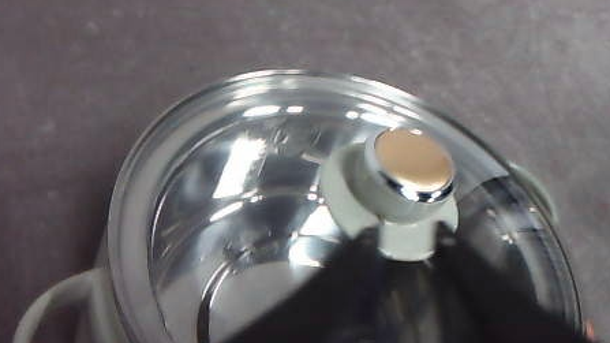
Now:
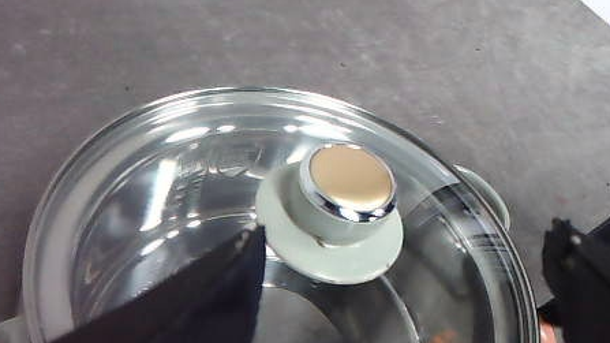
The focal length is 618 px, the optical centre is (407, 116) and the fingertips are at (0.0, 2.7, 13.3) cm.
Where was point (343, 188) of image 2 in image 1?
[406, 169]
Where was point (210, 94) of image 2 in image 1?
[280, 76]
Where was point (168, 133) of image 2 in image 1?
[241, 109]
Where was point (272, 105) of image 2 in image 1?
[335, 91]
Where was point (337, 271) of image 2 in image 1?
[396, 247]
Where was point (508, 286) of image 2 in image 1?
[554, 280]
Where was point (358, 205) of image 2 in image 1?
[419, 186]
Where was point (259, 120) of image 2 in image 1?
[324, 105]
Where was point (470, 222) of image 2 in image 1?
[517, 215]
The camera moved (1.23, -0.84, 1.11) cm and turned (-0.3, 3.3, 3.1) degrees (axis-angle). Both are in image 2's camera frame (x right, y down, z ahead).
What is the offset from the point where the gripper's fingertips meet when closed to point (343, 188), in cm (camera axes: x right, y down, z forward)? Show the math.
Same point in image 1: (406, 169)
Lens distortion: small
With the camera's turn undone = (406, 169) rotated by (0.3, -3.3, -3.1) degrees = (373, 167)
Disparity in x = 373 - 343 = 30 px
Pixels from centre = 373 - 407 = -34 px
Depth = (focal length * move right - pixels from centre * move ahead) / disparity = (618 * 1.23 - (-34) * 1.11) / 30 = (760.14 - (-37.74)) / 30 = 797.88 / 30 = 26.6 cm
Right of the camera = (x - centre x) * depth / focal length = (343 - 407) * 26.6 / 618 = -2.8 cm
Down from the camera = (y - centre y) * depth / focal length = (188 - 116) * 26.6 / 618 = 3.1 cm
From the fingertips = (right, down, depth) - fingertips = (-2.8, 3.1, 26.6) - (0.0, 2.7, 13.3) = (-2.8, 0.4, 13.3) cm
Between the fingers? no
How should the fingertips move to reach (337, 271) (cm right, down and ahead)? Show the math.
Same point in image 1: (396, 247)
Lens distortion: small
With the camera's turn undone = (396, 247) rotated by (0.3, -3.3, -3.1) degrees = (367, 245)
Disparity in x = 367 - 337 = 30 px
Pixels from centre = 367 - 407 = -40 px
Depth = (focal length * move right - pixels from centre * move ahead) / disparity = (618 * 1.23 - (-40) * 1.11) / 30 = (760.14 - (-44.4)) / 30 = 804.54 / 30 = 26.8 cm
Right of the camera = (x - centre x) * depth / focal length = (337 - 407) * 26.8 / 618 = -3.0 cm
Down from the camera = (y - centre y) * depth / focal length = (271 - 116) * 26.8 / 618 = 6.7 cm
From the fingertips = (right, down, depth) - fingertips = (-3.0, 6.7, 26.8) - (0.0, 2.7, 13.3) = (-3.0, 4.0, 13.5) cm
Between the fingers? no
